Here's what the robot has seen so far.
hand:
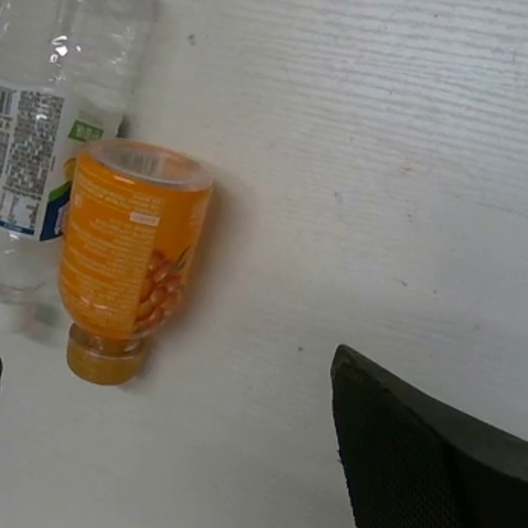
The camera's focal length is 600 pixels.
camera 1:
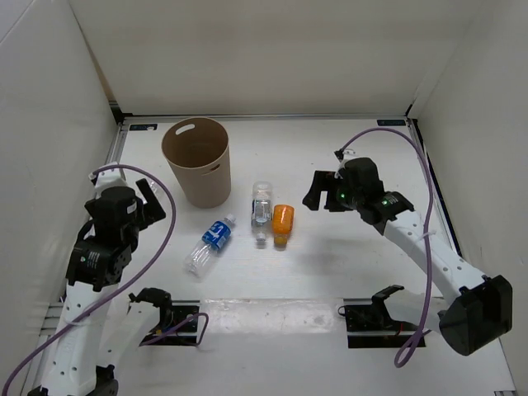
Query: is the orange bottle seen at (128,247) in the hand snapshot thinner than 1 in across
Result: no
